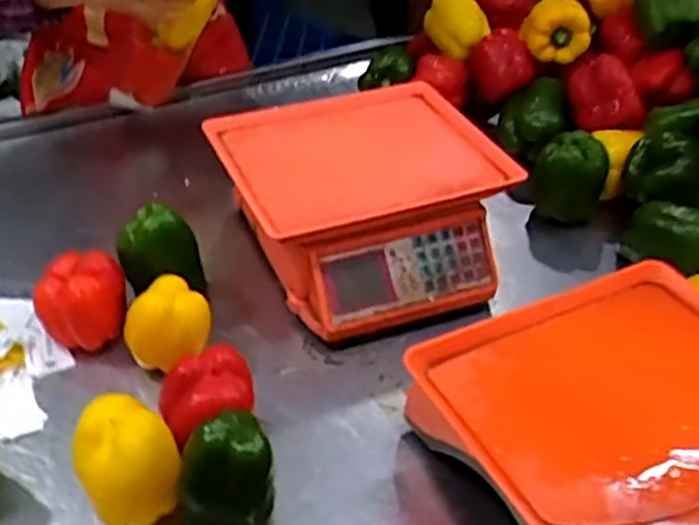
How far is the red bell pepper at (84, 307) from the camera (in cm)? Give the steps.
Endpoints: (78, 250), (78, 351)
Real span ≈ 10.5 cm
Span in the image = 351 − 250 = 101 px
Focal length ≈ 760 px
Depth = focal length × real span ÷ span in the image = 760 × 10.5 ÷ 101 = 79.0 cm
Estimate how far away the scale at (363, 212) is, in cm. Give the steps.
Endpoints: (255, 237), (521, 167)
Real span ≈ 31.7 cm
Span in the image = √((521 − 255)² + (237 − 167)²) = 275 px
Depth = focal length × real span ÷ span in the image = 760 × 31.7 ÷ 275 = 87.6 cm
